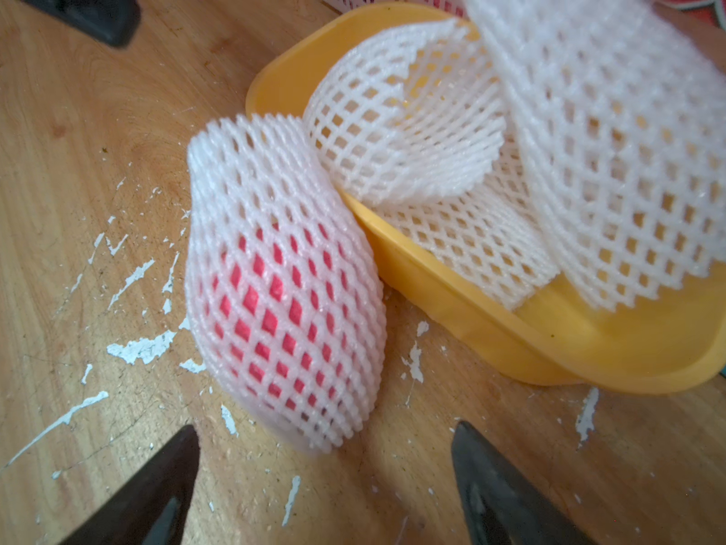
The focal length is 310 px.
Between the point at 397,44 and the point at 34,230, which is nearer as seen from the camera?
the point at 397,44

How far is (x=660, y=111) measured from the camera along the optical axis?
0.369 feet

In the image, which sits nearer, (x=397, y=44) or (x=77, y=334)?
(x=397, y=44)

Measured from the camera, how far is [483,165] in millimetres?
140

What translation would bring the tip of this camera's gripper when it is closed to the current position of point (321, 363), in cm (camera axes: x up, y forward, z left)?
(1.7, 1.9, 0.5)

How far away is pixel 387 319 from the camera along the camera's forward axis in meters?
0.188

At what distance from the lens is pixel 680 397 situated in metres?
0.187

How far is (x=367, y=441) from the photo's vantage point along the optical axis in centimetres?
15.9

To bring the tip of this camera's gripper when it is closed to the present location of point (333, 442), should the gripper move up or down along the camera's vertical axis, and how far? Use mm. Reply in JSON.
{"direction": "down", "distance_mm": 20}

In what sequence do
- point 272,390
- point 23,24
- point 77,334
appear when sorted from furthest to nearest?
point 23,24 → point 77,334 → point 272,390

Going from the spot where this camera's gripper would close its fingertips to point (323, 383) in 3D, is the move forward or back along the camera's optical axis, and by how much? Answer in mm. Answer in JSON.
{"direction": "forward", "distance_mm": 22}

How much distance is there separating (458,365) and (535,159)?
0.107m

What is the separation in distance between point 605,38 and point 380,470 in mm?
184

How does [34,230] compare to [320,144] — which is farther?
[34,230]

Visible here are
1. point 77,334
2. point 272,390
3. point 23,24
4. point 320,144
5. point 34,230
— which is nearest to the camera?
point 272,390

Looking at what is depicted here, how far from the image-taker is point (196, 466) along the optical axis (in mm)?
89

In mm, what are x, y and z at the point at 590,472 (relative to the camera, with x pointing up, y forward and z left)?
(-91, 166, -110)

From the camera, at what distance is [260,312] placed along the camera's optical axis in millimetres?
103

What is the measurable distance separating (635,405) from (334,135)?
0.669 feet

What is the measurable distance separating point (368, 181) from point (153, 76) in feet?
0.917

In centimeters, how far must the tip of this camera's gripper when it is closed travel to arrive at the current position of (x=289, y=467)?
7.3

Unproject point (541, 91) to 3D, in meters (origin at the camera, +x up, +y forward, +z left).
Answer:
(0.056, 0.109, -0.059)

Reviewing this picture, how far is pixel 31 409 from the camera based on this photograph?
0.146 meters

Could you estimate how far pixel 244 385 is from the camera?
0.356ft

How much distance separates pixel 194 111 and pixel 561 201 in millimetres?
279

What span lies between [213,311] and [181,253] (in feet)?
0.380

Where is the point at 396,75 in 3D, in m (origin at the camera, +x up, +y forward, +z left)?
(0.073, 0.121, -0.013)
